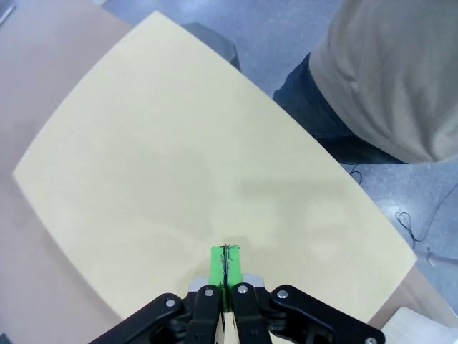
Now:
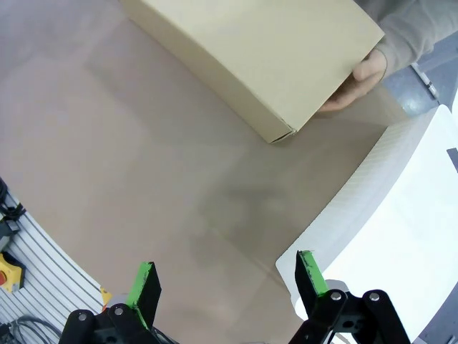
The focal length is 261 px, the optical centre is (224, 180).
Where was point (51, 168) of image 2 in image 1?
[38, 311]
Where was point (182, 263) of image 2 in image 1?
out of view
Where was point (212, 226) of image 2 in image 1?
out of view
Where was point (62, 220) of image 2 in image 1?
out of view
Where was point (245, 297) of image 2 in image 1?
out of view
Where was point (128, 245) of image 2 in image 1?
out of view
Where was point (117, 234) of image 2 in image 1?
out of view
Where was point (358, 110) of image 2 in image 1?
hidden
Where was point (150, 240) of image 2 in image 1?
out of view
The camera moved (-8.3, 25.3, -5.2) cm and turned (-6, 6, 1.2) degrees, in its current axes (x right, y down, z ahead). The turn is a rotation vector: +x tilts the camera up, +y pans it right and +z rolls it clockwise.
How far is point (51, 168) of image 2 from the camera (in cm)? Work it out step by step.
In image 1: (38, 311)
Lens distortion: too large to triangulate
Depth ≈ 41.6 cm
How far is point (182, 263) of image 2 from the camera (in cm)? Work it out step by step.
In image 1: out of view, so can't triangulate
Depth ≈ 39.4 cm
